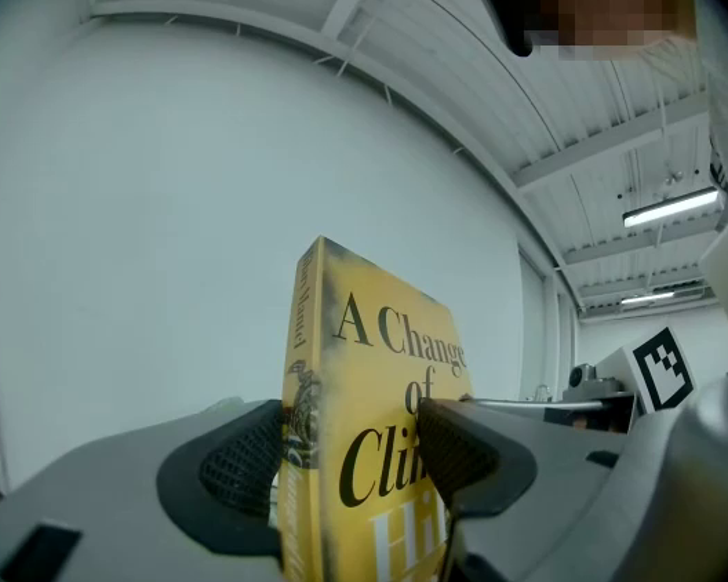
What's the camera depth reading for the surface at x=243, y=171? Use a full sentence.
Answer: In this image, the depth of the surface at x=243, y=171 is roughly 61.7 cm.
Compare the depth of the surface at x=417, y=164 and the surface at x=510, y=171; which is closer to the camera? Use a full sentence.
Answer: In the comparison between the surface at x=417, y=164 and the surface at x=510, y=171, the closer to the camera is the surface at x=417, y=164.
Let me know the depth of the surface at x=196, y=404. Use a full sentence.
Answer: The distance from the camera to the surface at x=196, y=404 is 43.1 cm.
Where along the depth axis is the surface at x=240, y=248, counting from the camera? Use a full sentence.
Answer: The surface at x=240, y=248 has a depth from the camera of 57.8 cm.
What's the range from the camera to the surface at x=531, y=199? Use a full sentence.
Answer: The camera is separated from the surface at x=531, y=199 by 180.5 cm.
